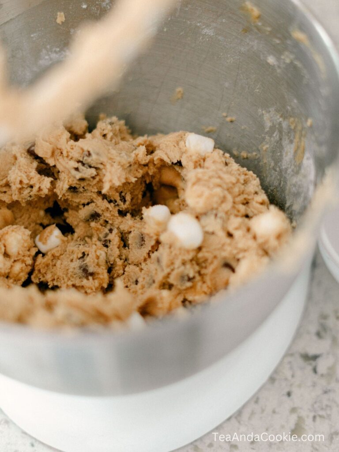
Checking: how far is the mini marshmallow at (186, 230) from my camera right now in cm?
24.8
Measure how far the surface at (92, 57) and the mini marshmallow at (186, 230) are from each other. Give it in cm.
9.3
What depth does the camera see the surface at (92, 57) at in cm?
28.8
Give the depth of the surface at (335, 258) relative to the camera. Give it in cm.
27.4
Where along the depth axis is the surface at (335, 240), counting from the camera in cm?
28.1
